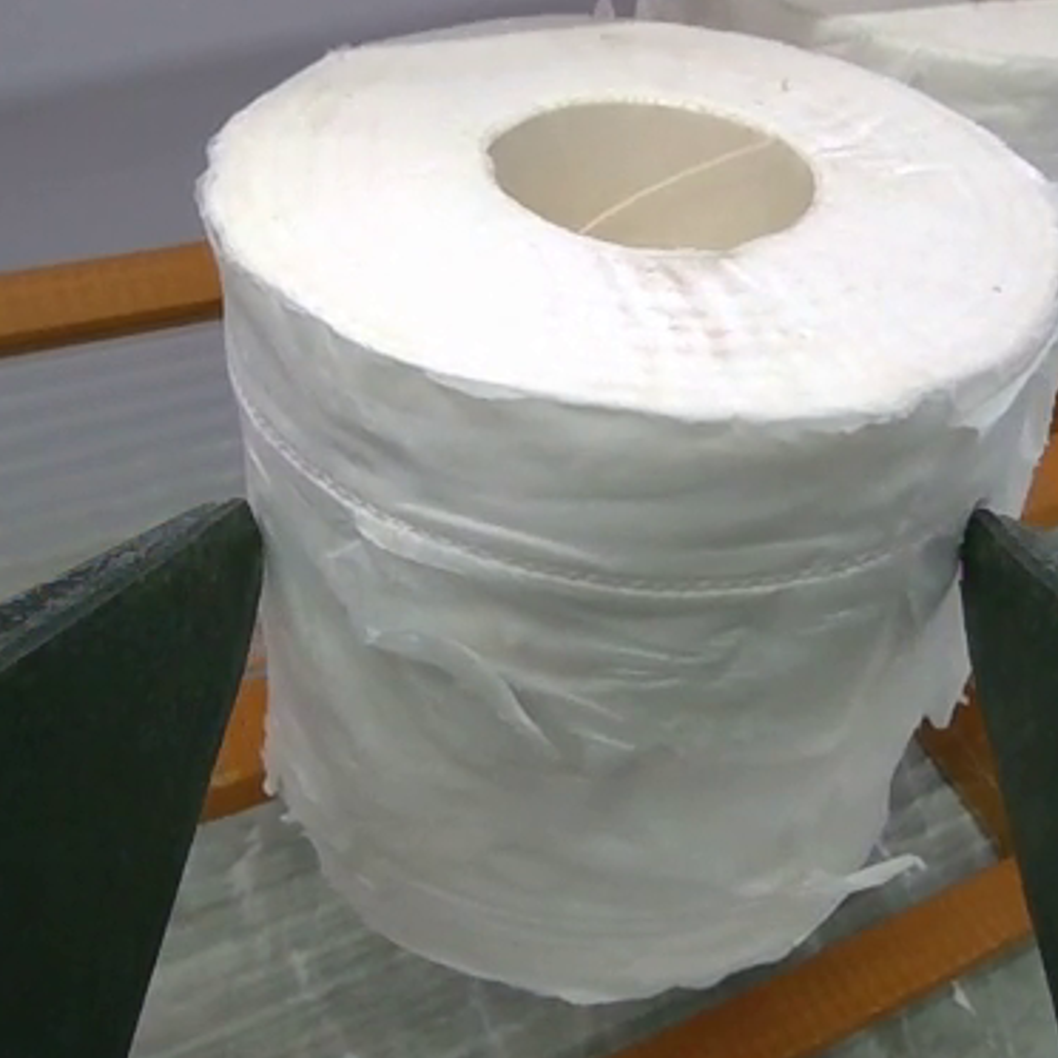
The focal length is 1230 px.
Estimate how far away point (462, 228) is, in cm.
12.8
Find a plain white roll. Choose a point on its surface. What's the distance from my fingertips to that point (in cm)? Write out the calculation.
Where the fingertips would meet: pixel (603, 536), depth ~ 14.9 cm
Plain white roll: pixel (661, 291), depth ~ 12.2 cm
Ahead = object depth - fingertip depth = 12.2 - 14.9 = -2.7 cm
Right of the fingertips ~ 0.7 cm
Down from the fingertips ~ -2.7 cm
Straight-line distance = sqrt(ahead**2 + right**2 + down**2) = sqrt((-2.7)**2 + 0.7**2 + (-2.7)**2) = 3.9 cm
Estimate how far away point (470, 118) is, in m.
0.147
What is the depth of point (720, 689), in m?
0.129
